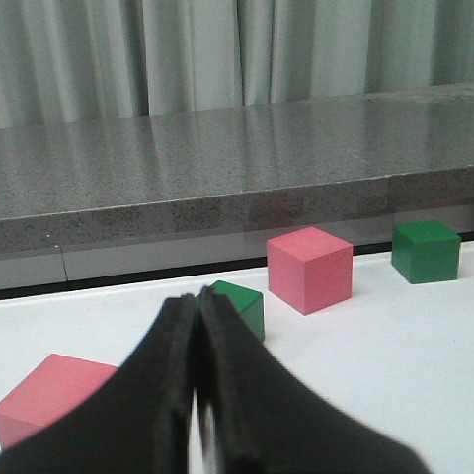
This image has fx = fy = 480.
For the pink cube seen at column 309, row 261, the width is 8.1 cm.
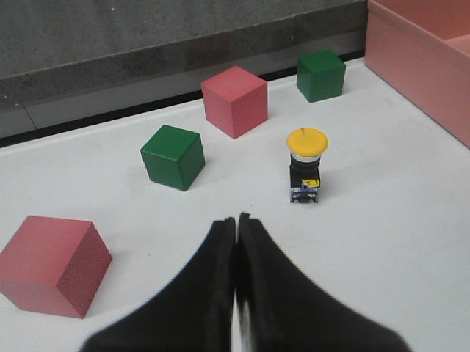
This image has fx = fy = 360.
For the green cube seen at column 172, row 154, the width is 7.4 cm.
